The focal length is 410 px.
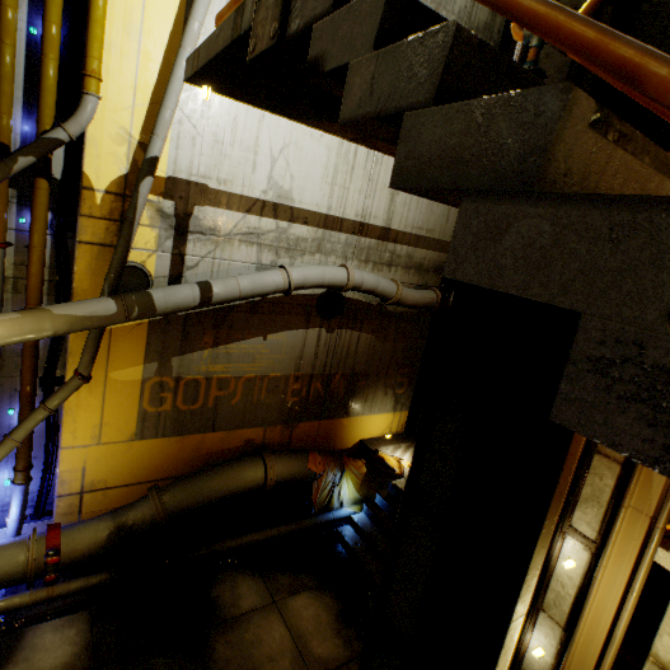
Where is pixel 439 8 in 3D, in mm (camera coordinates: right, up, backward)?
(2507, 7894, -9314)

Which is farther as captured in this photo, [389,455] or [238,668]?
[389,455]

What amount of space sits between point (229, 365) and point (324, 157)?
206 inches

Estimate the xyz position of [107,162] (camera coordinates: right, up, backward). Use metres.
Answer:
(-3.97, 3.03, -6.81)

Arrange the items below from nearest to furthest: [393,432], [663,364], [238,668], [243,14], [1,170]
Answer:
[663,364]
[243,14]
[1,170]
[238,668]
[393,432]

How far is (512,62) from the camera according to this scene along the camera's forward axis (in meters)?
1.27

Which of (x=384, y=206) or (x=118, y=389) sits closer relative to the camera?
(x=118, y=389)

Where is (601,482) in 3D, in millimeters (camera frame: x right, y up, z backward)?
(4147, -2266, -6611)

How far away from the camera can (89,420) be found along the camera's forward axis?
8072 mm

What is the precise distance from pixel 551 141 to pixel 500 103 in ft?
0.64

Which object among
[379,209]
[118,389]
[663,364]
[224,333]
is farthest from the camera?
[379,209]

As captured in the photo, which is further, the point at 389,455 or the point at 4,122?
the point at 389,455

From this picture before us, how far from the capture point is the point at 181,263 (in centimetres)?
803

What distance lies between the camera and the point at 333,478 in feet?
34.9

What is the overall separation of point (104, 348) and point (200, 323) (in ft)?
6.06

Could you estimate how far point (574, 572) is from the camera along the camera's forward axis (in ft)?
22.9

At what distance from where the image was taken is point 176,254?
792cm

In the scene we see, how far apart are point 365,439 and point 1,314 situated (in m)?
9.46

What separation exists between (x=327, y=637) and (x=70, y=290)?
25.9 ft

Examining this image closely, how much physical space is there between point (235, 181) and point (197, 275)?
208 centimetres

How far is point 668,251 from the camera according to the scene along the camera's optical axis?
730 millimetres

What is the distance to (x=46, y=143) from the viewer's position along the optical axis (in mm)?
5977

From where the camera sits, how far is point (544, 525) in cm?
361
